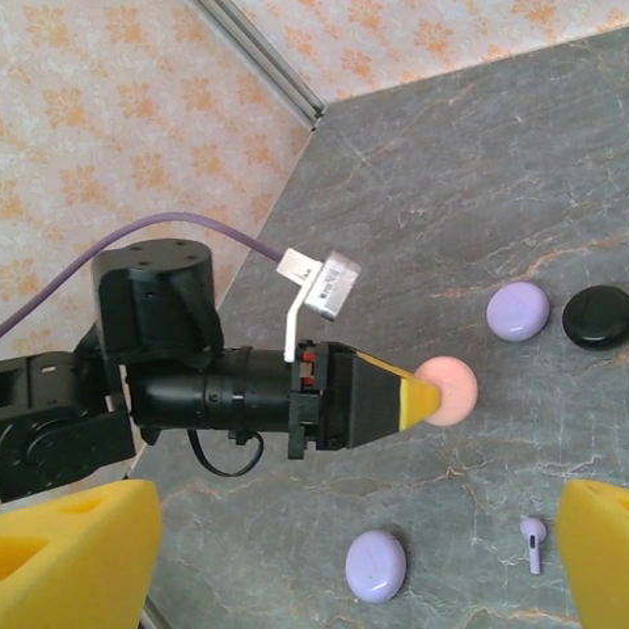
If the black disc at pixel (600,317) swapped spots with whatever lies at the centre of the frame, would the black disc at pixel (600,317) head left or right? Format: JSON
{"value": "left"}
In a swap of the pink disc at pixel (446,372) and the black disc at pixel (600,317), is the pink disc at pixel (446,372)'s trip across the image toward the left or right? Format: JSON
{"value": "right"}
